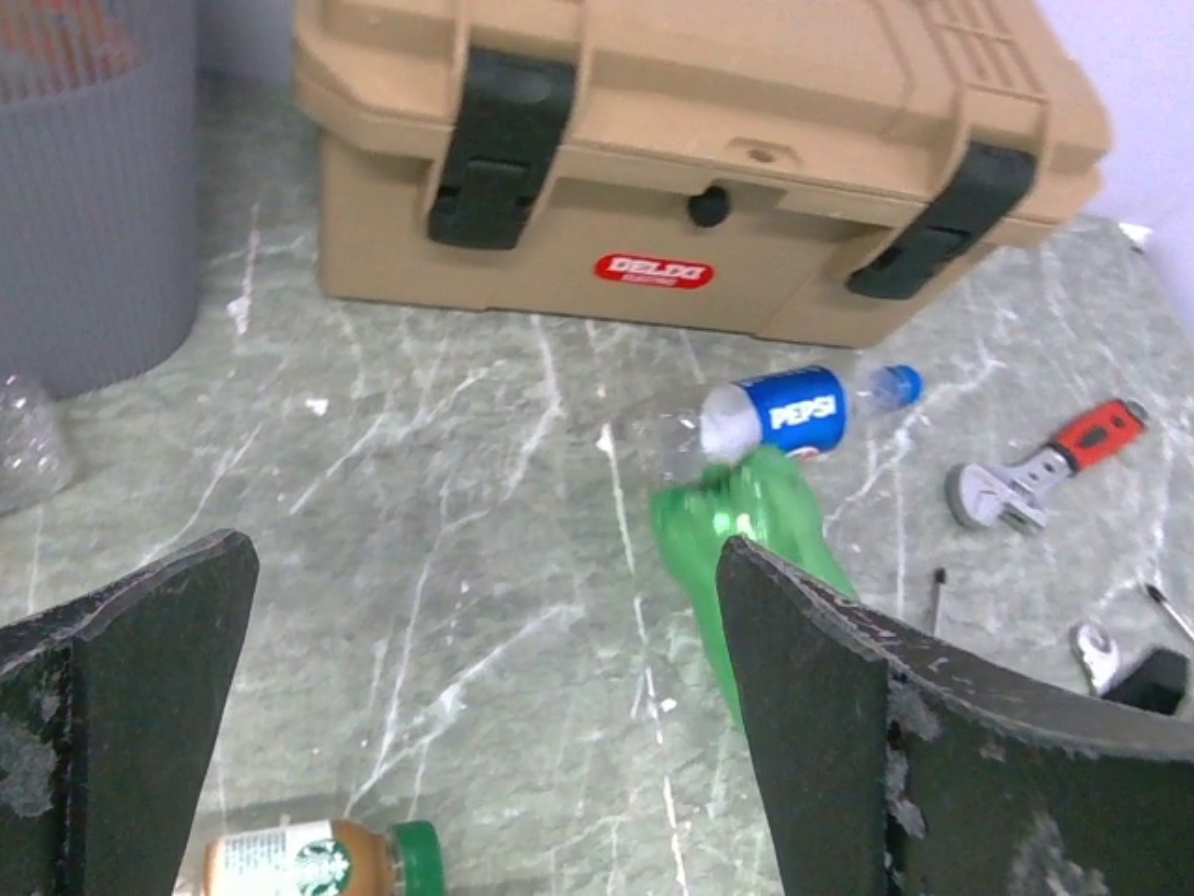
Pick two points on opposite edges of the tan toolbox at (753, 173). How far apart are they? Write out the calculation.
Actual size ~ 43.0 cm
Edge pixels: (321, 173), (1097, 173)
Size in pixels = 1097 - 321 = 776 px
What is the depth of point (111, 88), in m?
0.288
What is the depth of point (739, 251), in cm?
48.6
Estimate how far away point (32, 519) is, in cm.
39.8
